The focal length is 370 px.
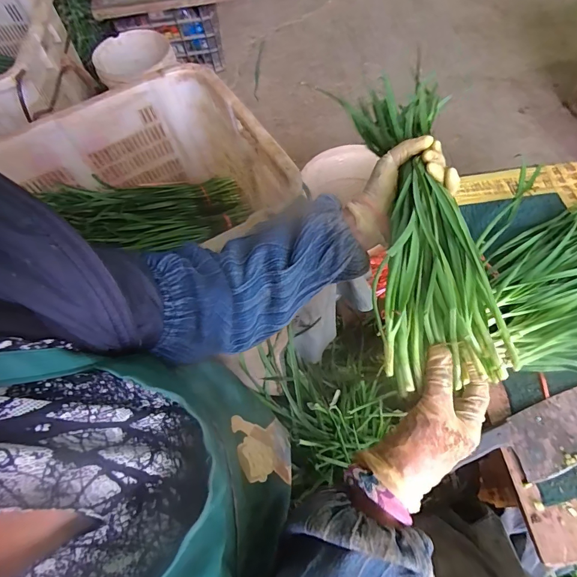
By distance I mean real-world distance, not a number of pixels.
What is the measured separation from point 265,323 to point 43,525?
256 millimetres

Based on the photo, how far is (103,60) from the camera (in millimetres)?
1236

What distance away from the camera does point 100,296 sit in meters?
0.248

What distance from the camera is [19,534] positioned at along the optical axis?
0.642 feet

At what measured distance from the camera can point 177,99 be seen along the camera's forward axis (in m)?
0.834

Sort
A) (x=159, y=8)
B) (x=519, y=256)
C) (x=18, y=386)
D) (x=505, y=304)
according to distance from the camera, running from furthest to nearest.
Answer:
1. (x=159, y=8)
2. (x=519, y=256)
3. (x=505, y=304)
4. (x=18, y=386)

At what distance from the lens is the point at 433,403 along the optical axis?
0.959 ft

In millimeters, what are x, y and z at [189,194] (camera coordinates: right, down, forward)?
(-247, -238, 960)

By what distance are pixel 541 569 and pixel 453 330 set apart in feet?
1.473

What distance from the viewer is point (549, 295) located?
20.92 inches

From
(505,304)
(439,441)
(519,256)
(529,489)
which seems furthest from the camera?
(519,256)

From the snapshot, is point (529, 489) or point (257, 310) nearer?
point (257, 310)

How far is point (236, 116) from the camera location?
2.435ft

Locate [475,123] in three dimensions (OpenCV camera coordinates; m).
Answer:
(0.652, -0.572, 1.260)

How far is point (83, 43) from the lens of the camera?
1.368 metres

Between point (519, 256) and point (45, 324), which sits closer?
point (45, 324)

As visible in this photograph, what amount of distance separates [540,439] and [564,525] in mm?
99

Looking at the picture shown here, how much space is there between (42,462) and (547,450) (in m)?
0.558

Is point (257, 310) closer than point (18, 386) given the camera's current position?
No

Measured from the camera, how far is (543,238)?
60.3 centimetres

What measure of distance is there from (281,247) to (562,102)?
1.433m

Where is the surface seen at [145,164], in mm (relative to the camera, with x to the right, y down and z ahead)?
(-350, -304, 943)

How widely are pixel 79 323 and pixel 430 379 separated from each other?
0.867 feet
